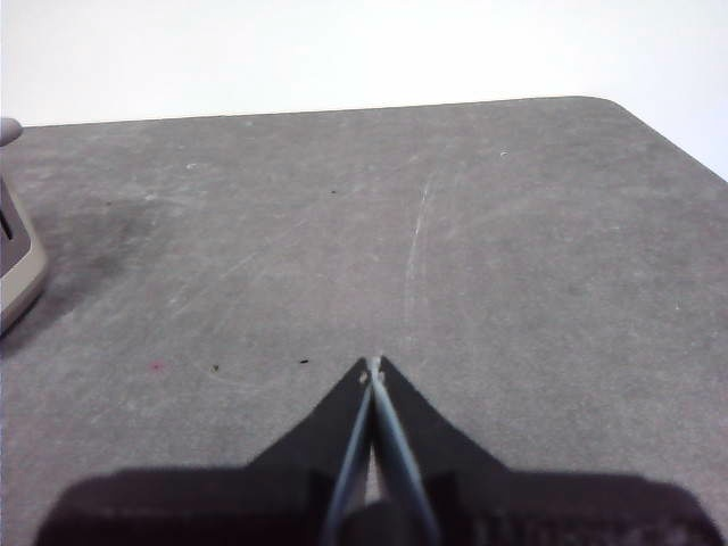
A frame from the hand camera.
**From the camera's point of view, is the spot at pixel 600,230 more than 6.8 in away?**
yep

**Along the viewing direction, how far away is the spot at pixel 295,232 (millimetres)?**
~440 mm

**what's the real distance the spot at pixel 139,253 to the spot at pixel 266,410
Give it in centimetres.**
~21.8 cm

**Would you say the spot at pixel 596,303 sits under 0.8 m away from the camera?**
yep

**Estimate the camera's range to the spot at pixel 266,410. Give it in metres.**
~0.276 m

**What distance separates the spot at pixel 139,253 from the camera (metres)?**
~0.423 m

